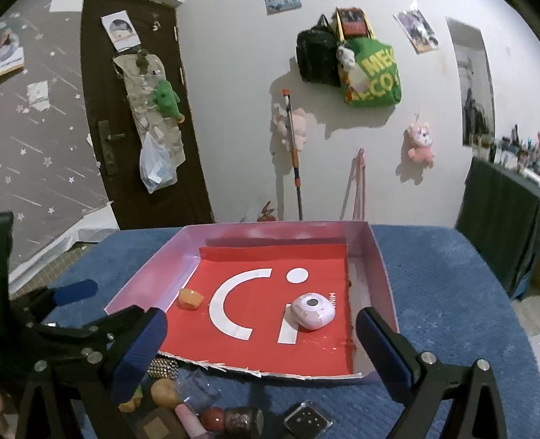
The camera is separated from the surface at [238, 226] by 14.9 inches.
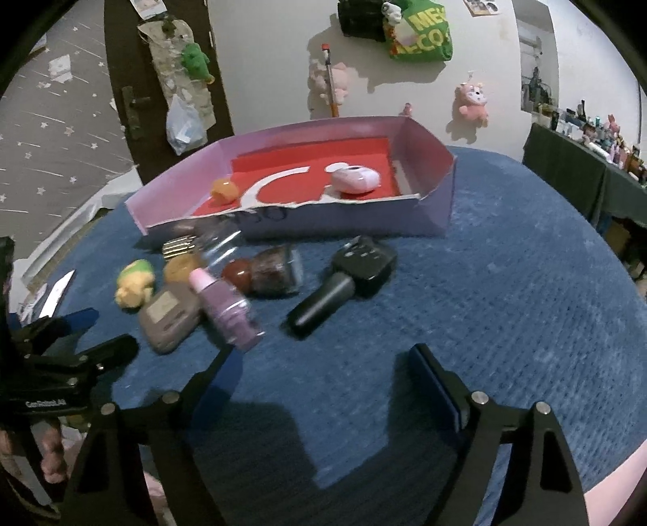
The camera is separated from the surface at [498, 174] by 11.1 inches.
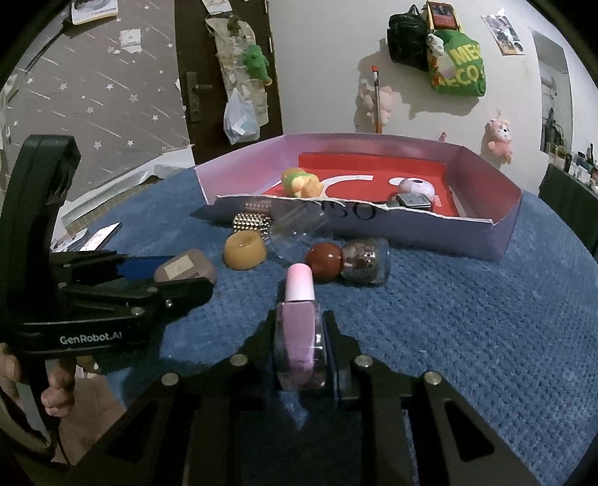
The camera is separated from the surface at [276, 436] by 3.1 inches.
